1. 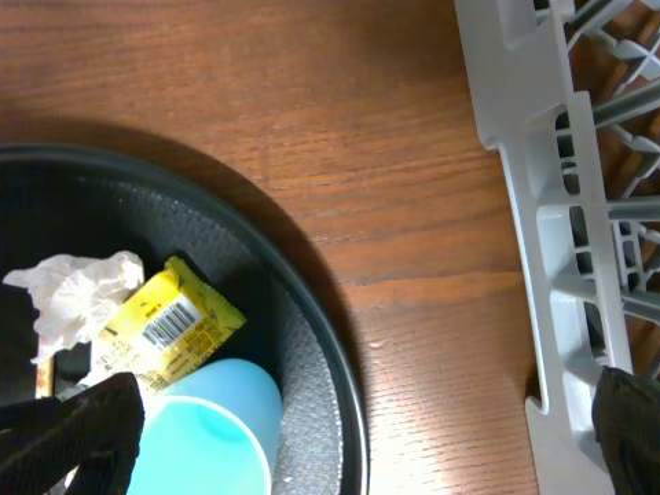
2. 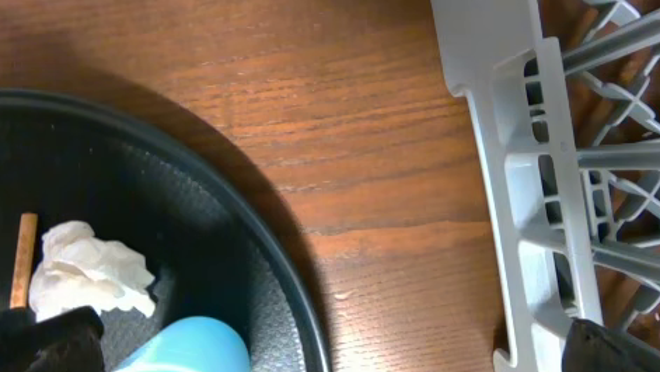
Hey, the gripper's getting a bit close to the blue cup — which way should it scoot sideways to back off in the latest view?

right

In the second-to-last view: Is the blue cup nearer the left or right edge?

left

